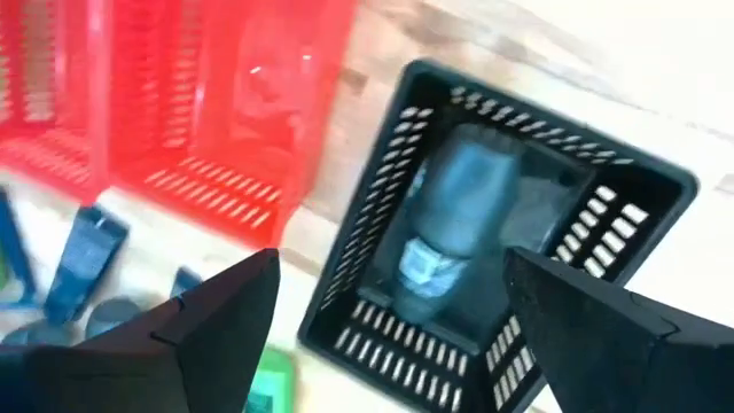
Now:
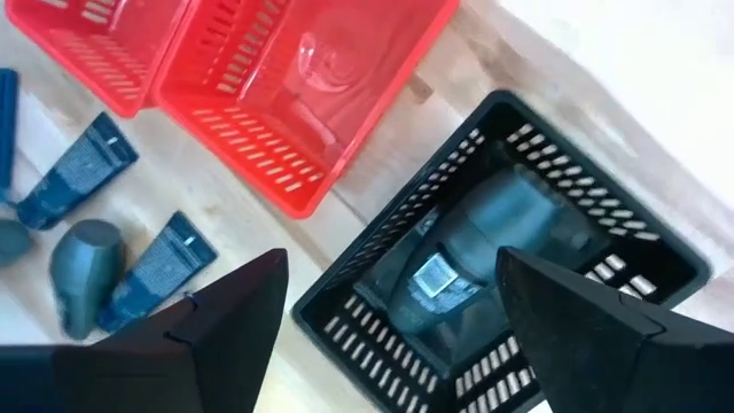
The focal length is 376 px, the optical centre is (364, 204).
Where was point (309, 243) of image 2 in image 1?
[306, 264]
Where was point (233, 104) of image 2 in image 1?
[186, 156]
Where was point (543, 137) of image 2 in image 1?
[478, 94]
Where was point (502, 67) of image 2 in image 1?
[426, 27]
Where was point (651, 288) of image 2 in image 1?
[643, 215]
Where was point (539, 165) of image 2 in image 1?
[492, 118]
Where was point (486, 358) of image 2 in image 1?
[508, 325]
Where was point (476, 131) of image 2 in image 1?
[411, 109]
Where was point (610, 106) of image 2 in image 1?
[551, 29]
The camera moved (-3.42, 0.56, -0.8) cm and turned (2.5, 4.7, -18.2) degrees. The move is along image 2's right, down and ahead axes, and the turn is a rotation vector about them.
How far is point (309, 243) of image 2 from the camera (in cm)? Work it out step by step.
In image 1: (306, 264)
Lens distortion: small
With the camera's turn undone = (306, 264) rotated by (-2.5, -4.7, 18.2) degrees = (255, 255)
Disparity in x = 255 - 309 = -54 px
Pixels from centre = 255 - 364 = -109 px
Depth = (focal length × move right - pixels from centre × move ahead) / disparity = (376 × (-3.42) - (-109) × (-0.8)) / (-54) = (-1285.92 - 87.2) / (-54) = -1373.12 / (-54) = 25.4 cm
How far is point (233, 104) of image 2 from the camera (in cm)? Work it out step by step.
In image 1: (186, 156)
Lens distortion: small
With the camera's turn undone = (186, 156) rotated by (-2.5, -4.7, 18.2) degrees = (171, 111)
Disparity in x = 171 - 233 = -62 px
Pixels from centre = 171 - 364 = -193 px
Depth = (focal length × move right - pixels from centre × move ahead) / disparity = (376 × (-3.42) - (-193) × (-0.8)) / (-62) = (-1285.92 - 154.4) / (-62) = -1440.32 / (-62) = 23.2 cm
